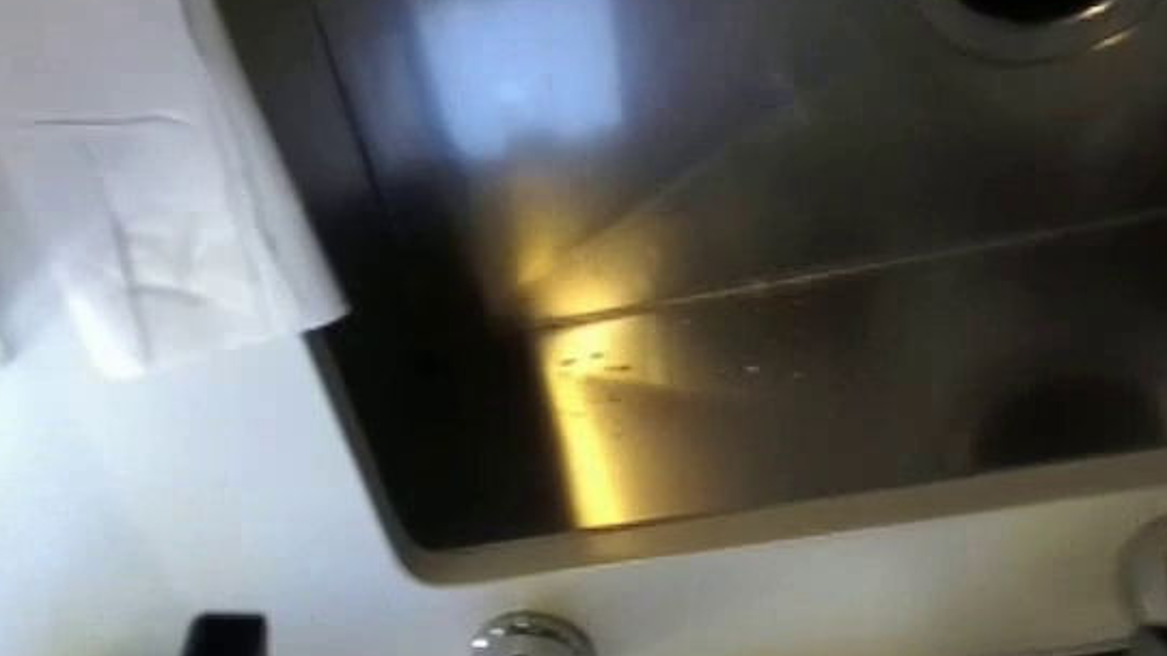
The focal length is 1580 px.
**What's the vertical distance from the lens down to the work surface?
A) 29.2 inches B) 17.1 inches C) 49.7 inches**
B

